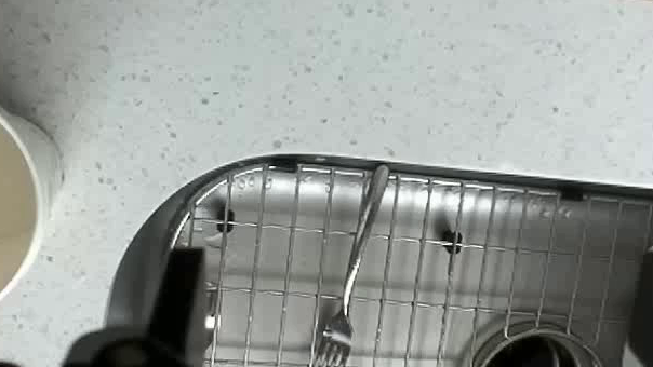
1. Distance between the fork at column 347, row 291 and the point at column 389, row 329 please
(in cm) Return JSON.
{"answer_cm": 5.8}
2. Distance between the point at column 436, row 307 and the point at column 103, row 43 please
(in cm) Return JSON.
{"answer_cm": 39.4}
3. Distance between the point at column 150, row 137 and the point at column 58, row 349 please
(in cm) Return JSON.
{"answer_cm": 12.1}
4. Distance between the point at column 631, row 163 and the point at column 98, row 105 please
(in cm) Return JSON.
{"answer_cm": 28.3}
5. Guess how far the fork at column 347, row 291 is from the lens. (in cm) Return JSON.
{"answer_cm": 64.3}
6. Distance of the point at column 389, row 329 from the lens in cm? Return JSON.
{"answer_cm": 67.2}
